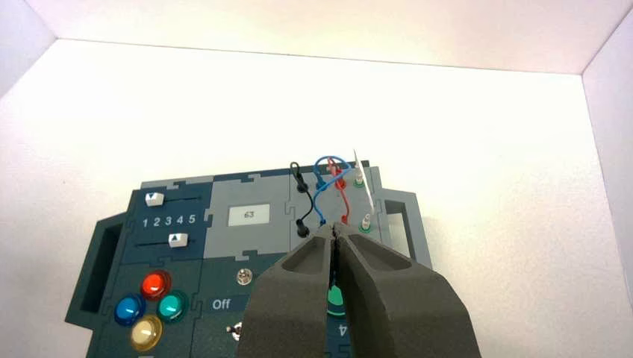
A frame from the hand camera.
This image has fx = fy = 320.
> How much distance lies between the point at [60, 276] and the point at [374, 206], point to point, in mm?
464 mm
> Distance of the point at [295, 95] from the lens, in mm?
585 mm
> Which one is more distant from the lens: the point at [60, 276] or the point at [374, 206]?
the point at [60, 276]
